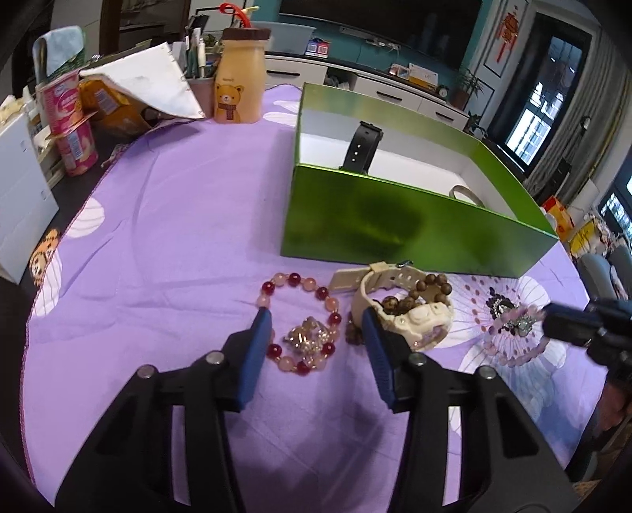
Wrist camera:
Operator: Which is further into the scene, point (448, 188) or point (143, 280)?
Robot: point (448, 188)
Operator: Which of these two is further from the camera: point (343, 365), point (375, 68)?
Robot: point (375, 68)
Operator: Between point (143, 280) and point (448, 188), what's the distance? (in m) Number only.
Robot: 0.357
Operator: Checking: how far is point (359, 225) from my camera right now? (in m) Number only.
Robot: 0.144
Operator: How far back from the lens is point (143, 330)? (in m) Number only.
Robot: 0.111
